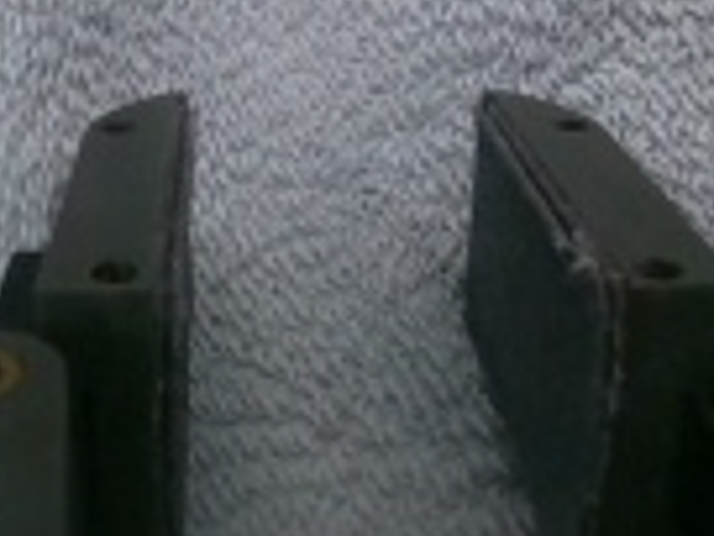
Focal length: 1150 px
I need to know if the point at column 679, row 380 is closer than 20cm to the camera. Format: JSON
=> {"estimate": true}
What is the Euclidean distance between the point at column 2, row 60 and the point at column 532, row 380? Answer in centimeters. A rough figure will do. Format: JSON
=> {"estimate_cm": 6}
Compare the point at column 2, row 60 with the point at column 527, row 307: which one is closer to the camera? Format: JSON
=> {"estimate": "point at column 527, row 307"}
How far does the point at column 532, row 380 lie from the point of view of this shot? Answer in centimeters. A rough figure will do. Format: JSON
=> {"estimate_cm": 9}
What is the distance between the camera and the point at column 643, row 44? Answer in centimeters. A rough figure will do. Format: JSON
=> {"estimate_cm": 13}
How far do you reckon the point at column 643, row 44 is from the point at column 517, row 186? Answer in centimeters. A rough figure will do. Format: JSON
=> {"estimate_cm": 5}
